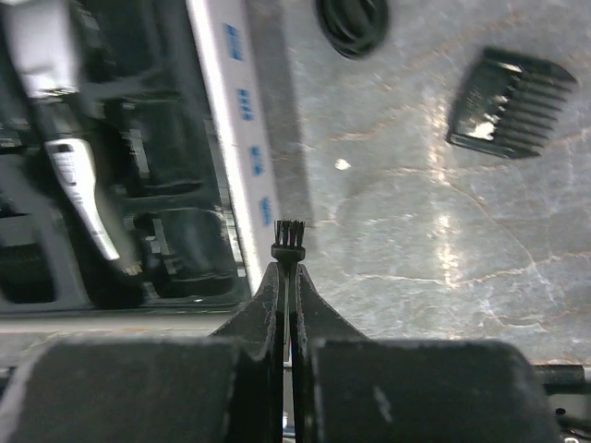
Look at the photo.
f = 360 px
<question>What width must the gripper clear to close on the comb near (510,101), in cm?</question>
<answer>5 centimeters</answer>
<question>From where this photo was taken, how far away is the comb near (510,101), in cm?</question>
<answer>18 centimeters</answer>
